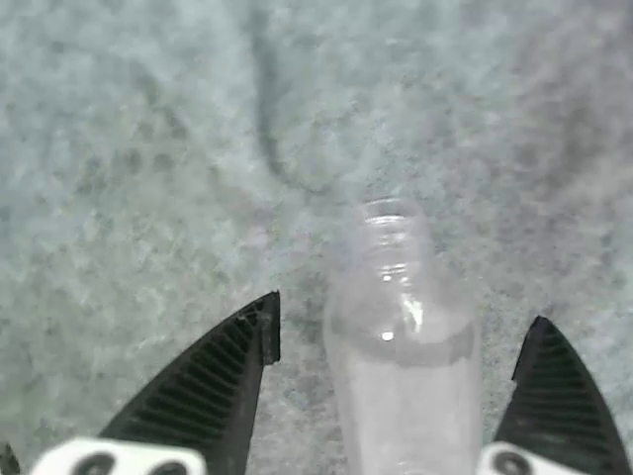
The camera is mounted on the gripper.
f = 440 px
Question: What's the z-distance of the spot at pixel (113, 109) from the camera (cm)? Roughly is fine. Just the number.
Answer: 12

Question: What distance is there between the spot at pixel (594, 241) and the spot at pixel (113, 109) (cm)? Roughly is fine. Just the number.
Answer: 15

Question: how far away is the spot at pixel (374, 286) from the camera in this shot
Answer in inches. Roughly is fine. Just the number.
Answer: 6

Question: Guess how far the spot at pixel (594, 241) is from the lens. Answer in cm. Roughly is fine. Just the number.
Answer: 14

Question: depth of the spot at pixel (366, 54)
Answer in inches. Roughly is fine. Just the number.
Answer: 5

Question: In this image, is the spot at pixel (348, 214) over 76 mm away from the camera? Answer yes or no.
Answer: Yes.

